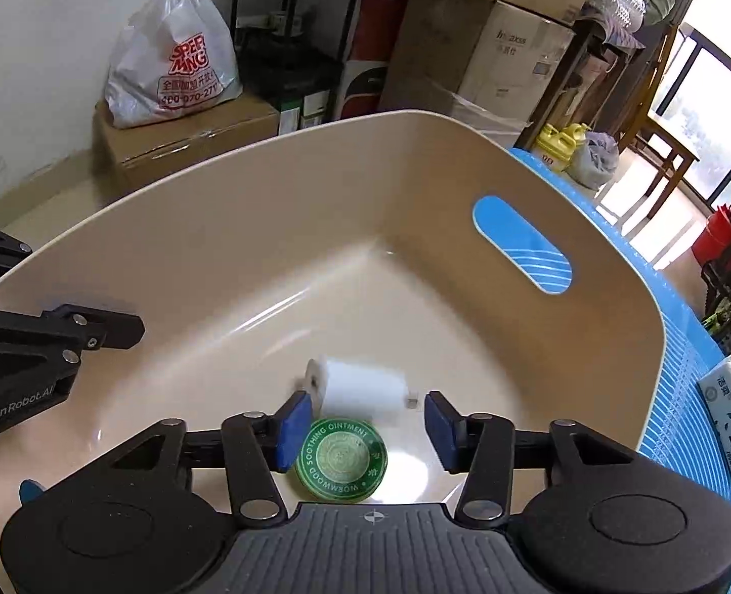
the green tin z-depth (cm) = 17.9
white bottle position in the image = (360, 385)
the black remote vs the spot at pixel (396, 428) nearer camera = no black remote in this image
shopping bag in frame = Y
